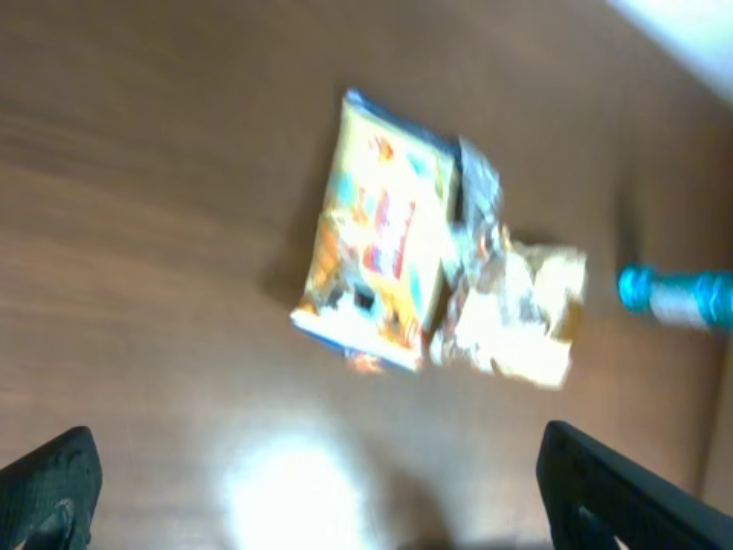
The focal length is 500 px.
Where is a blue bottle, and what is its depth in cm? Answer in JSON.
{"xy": [706, 300], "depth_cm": 60.7}
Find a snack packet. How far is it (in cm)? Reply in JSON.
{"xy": [367, 306], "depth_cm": 42.9}
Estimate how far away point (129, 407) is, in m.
0.392
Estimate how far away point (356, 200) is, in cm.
44.4
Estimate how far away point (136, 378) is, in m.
0.394
